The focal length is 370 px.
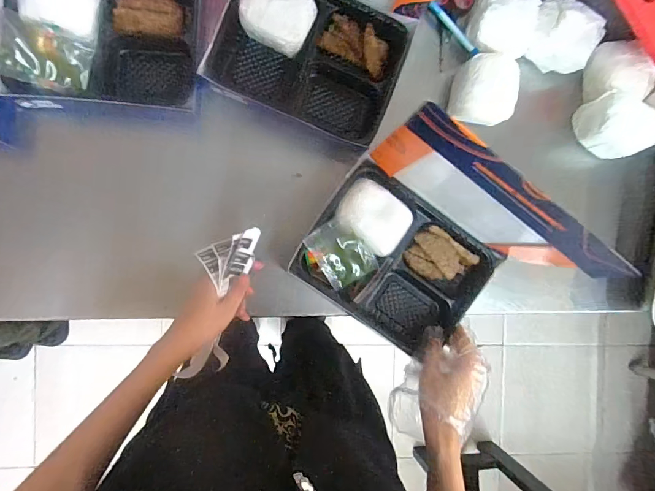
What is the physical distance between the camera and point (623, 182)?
53.9 cm

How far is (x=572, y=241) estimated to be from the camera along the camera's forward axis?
12.69 inches

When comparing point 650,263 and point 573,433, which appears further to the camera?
point 573,433

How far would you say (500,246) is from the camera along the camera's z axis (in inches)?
18.79

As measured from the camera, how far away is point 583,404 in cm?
146.9

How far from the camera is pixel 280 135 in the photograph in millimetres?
474

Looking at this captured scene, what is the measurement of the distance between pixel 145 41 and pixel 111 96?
0.252ft

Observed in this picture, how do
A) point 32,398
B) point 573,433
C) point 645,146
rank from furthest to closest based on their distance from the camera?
1. point 573,433
2. point 32,398
3. point 645,146

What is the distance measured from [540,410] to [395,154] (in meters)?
1.537

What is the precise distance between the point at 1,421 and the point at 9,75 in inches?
48.32

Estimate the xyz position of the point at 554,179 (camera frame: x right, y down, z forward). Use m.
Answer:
(0.307, -0.088, 0.550)

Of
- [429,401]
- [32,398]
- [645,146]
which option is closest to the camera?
[429,401]

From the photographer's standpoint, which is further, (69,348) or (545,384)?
(545,384)

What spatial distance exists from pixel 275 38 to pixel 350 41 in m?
0.094

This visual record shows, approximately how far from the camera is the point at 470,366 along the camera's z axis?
1.371ft

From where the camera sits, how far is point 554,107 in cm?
54.9

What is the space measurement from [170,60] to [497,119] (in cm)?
41.3

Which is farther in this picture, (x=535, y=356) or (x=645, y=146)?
(x=535, y=356)

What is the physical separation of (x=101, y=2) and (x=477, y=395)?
1.997ft

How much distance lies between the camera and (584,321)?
1.488 m

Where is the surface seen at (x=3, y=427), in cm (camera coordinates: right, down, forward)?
(-103.9, 58.4, 108.5)

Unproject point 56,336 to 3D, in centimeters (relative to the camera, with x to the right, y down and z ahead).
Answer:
(-84.7, 28.5, 108.3)

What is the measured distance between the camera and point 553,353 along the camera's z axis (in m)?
1.563
